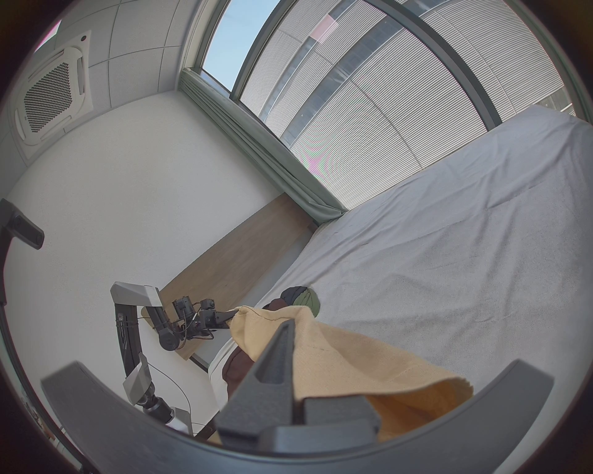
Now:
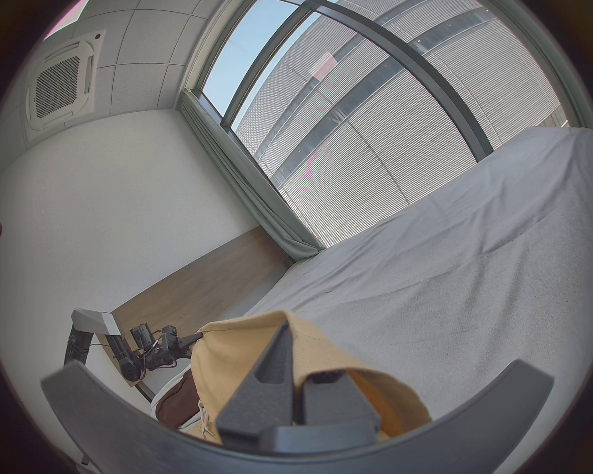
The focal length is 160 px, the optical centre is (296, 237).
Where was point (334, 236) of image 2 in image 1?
[354, 198]
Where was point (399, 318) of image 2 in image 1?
[431, 252]
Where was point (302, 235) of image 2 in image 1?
[326, 199]
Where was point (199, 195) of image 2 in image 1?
[221, 170]
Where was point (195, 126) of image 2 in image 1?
[203, 104]
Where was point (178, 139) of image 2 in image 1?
[188, 119]
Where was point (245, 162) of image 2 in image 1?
[263, 133]
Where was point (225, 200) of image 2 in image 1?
[246, 172]
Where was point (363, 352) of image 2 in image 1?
[409, 277]
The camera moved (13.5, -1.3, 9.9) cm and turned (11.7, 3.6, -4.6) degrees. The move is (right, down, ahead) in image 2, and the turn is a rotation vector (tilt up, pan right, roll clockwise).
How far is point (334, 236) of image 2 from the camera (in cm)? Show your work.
In image 1: (354, 198)
Lens distortion: small
Without the rotation = (354, 198) rotated by (-11.7, -3.6, 4.6) degrees = (343, 236)
Parallax in x = 343 - 334 = 9 px, too small to triangulate
Depth: about 123.8 cm
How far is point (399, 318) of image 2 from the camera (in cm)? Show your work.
In image 1: (431, 252)
Lens distortion: too large to triangulate
Depth: about 24.8 cm
